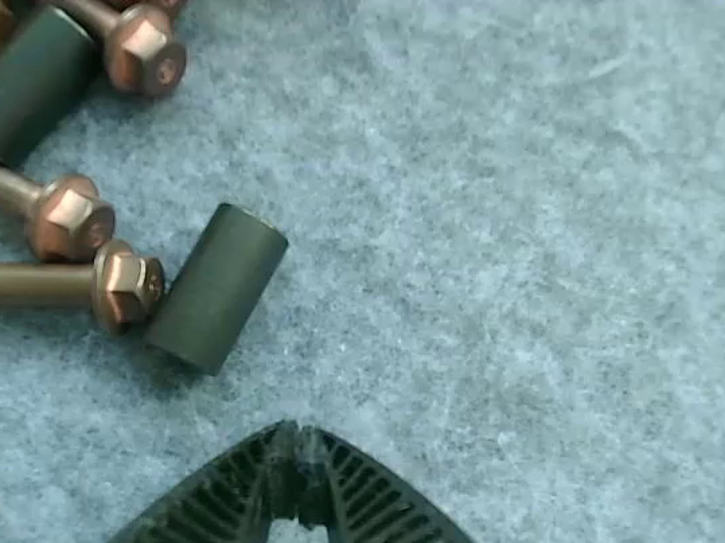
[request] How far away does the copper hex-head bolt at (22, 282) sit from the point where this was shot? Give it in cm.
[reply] 12.8 centimetres.
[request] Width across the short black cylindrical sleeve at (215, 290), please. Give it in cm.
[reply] 1.7 centimetres.
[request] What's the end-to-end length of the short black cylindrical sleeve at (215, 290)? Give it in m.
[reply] 0.033 metres.
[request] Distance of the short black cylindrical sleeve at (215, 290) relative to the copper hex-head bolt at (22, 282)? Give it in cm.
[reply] 4.1 centimetres.
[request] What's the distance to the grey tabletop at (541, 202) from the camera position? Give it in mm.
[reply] 144 millimetres.
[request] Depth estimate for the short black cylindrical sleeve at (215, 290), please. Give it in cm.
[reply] 12.4 centimetres.
